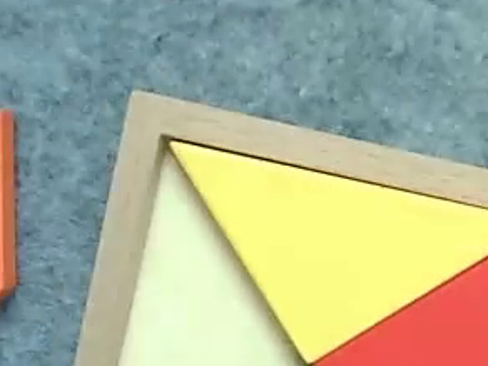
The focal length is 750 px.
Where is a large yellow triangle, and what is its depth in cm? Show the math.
Position in the image: (343, 248)
Opposite edges: (315, 360), (354, 180)
Size in pixels = sqrt((354 - 315)^2 + (360 - 180)^2) = 184 px
True size ≈ 4.7 cm
Depth = focal length * true size / size in pixels = 750 * 4.7 / 184 = 19.2 cm
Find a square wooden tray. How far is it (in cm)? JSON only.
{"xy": [109, 291], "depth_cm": 20.1}
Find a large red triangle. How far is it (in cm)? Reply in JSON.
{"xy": [435, 363], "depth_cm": 19.1}
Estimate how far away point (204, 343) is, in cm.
20.2
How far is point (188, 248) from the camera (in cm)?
20.0
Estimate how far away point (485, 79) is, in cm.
19.3
